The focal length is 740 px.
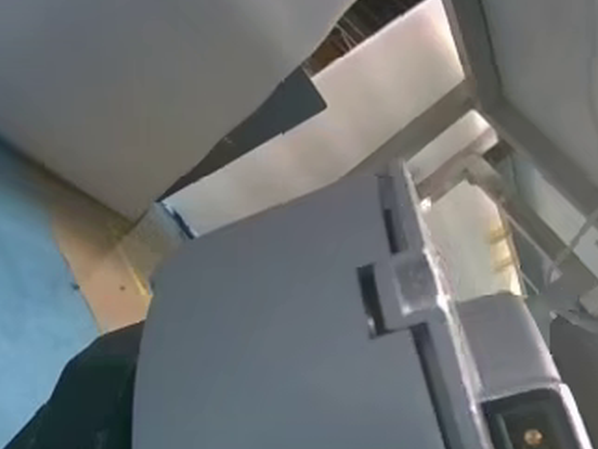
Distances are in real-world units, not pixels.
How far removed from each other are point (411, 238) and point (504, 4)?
74.7 cm

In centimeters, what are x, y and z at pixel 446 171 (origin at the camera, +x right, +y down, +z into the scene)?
(23.0, -8.1, 115.8)

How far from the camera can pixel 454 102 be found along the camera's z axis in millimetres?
1039

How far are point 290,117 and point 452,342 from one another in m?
0.868

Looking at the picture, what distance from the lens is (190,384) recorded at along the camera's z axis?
0.225 ft

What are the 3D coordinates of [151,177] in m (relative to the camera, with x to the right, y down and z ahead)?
(-0.164, -0.052, 0.817)

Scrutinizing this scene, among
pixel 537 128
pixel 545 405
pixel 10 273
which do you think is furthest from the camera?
pixel 537 128

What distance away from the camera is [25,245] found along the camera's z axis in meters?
0.535

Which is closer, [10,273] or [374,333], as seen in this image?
[374,333]

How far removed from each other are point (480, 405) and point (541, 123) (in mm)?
873

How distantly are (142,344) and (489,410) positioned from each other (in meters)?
0.034

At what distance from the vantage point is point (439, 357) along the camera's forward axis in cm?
6.4

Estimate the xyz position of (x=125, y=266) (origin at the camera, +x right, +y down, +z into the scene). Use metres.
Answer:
(-0.173, 0.042, 0.725)

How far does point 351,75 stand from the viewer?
0.959m

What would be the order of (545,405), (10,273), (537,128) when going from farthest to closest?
(537,128), (10,273), (545,405)

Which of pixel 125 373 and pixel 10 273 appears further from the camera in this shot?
pixel 10 273

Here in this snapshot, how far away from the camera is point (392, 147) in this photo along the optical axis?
1061 millimetres

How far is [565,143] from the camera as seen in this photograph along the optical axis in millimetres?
838

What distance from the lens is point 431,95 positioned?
102.7 cm

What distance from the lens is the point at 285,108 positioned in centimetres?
91.2

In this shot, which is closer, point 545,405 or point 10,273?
point 545,405

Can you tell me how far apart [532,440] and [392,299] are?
0.057 feet
